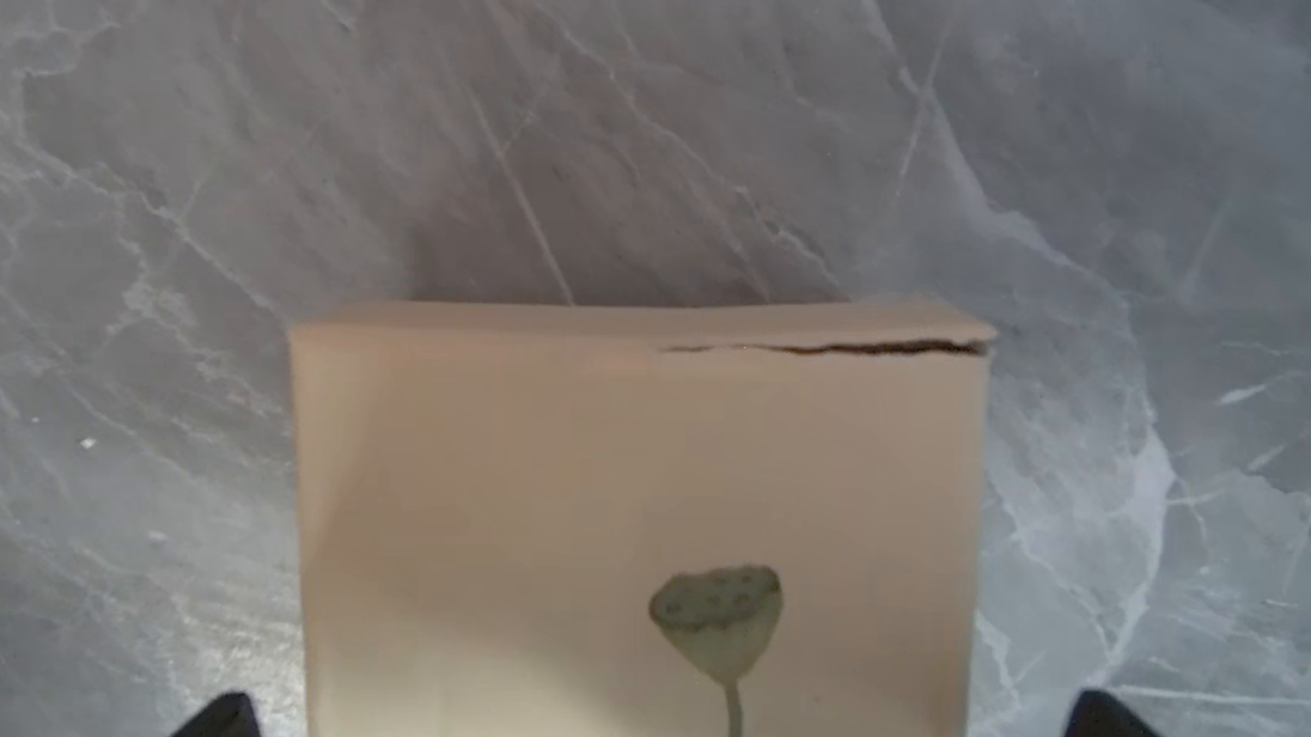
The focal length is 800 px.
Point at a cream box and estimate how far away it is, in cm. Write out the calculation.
Location: (632, 470)
Edge pixels: (305, 658), (969, 658)
Size in pixels = 969 - 305 = 664 px
Real size: about 8.6 cm
Depth = focal length * real size / size in pixels = 800 * 8.6 / 664 = 10.4 cm
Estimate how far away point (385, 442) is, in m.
0.103
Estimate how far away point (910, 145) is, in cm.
15.1
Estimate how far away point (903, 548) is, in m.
0.101
